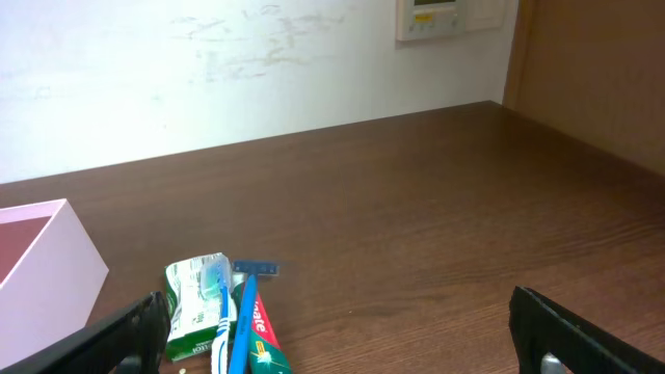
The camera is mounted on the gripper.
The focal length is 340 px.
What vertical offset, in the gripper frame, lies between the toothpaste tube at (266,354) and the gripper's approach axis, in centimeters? 14.4 cm down
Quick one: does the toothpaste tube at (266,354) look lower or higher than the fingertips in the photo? lower
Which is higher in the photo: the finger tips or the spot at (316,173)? the spot at (316,173)
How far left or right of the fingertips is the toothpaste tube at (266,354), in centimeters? 4.7 cm to the left
